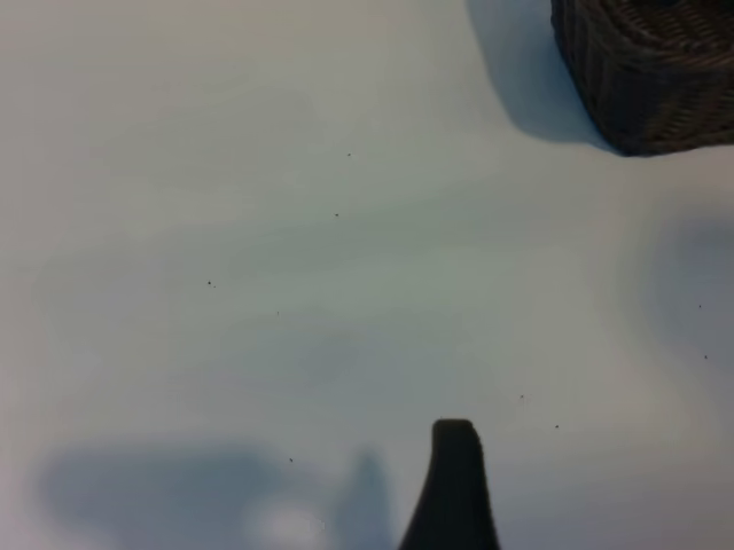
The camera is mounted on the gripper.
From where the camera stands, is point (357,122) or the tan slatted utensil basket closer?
There isn't a tan slatted utensil basket in this view.
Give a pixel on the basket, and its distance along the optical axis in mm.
(649,68), 245 mm
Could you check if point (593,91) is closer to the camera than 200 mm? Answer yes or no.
No.
